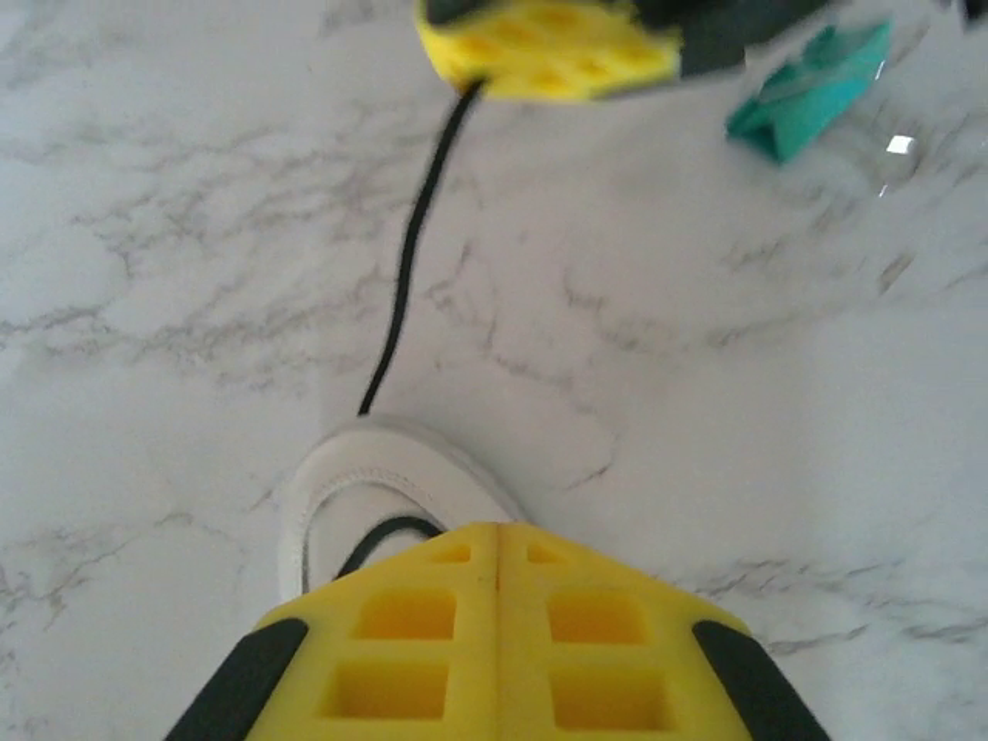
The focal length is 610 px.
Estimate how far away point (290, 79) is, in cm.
28.0
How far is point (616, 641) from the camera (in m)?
0.073
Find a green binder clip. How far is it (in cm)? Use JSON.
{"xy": [822, 84], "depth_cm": 19.6}
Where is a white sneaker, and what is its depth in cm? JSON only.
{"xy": [382, 485], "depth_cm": 21.8}
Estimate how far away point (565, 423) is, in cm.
21.4
